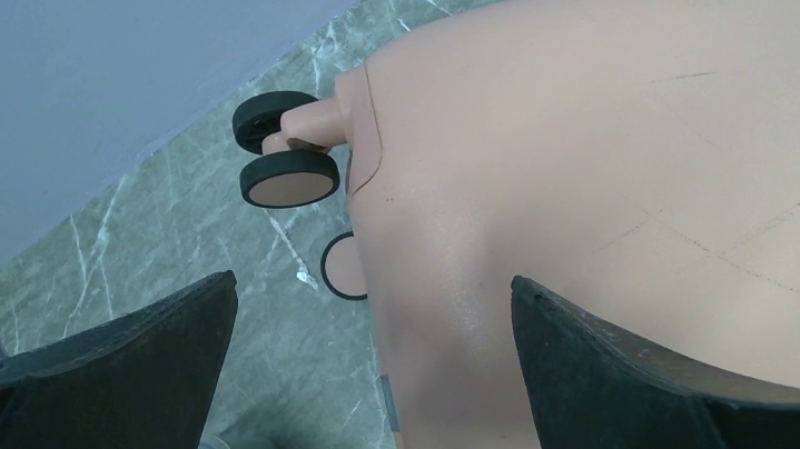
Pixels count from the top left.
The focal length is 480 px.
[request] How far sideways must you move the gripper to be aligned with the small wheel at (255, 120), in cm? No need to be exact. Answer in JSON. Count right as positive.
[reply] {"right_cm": -7}
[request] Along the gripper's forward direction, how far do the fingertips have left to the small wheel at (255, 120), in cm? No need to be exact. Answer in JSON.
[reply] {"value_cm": 13}
